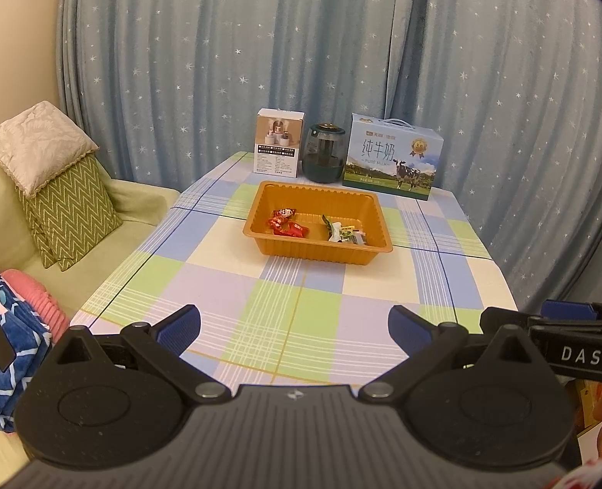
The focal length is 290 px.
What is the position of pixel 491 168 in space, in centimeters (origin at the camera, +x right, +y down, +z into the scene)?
(74.0, -28.6, 90.4)

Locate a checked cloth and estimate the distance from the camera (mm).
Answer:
(302, 302), 477 mm

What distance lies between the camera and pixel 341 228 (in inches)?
24.50

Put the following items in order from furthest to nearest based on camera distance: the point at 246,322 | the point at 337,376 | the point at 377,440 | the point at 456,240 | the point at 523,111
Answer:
the point at 523,111, the point at 456,240, the point at 246,322, the point at 337,376, the point at 377,440

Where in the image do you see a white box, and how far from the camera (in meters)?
(280,148), 0.818 meters

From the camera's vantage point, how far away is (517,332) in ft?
0.242

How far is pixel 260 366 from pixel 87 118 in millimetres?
1441

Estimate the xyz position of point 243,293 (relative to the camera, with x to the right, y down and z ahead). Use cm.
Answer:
(-9.7, 8.4, 47.6)

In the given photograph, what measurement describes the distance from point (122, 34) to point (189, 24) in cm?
35.1

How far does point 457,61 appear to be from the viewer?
28.61 inches

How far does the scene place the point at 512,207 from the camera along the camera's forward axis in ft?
3.383

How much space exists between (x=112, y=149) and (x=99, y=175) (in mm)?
194

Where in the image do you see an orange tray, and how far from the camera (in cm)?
[318,252], 54.2 cm

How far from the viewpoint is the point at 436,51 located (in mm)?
710

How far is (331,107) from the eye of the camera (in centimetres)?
98.2

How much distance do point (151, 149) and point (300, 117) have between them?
2.572 feet

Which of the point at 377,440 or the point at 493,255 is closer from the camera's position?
the point at 377,440

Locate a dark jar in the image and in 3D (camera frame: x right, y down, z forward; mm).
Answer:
(324, 152), at (69, -268, 804)

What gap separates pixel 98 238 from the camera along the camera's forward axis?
1002mm

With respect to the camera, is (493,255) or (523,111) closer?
(523,111)

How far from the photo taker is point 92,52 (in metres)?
0.831

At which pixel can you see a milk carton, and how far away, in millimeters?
(393, 159), 787 millimeters
